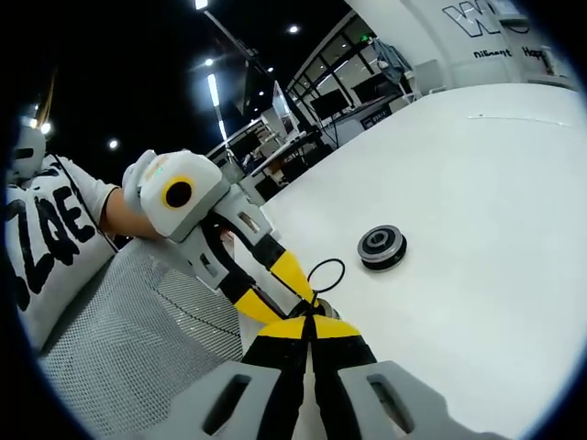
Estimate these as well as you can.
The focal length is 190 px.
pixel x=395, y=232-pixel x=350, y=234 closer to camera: pixel x=395, y=232
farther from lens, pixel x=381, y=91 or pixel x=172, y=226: pixel x=381, y=91
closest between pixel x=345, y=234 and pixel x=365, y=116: pixel x=345, y=234
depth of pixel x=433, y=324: 9.0 cm
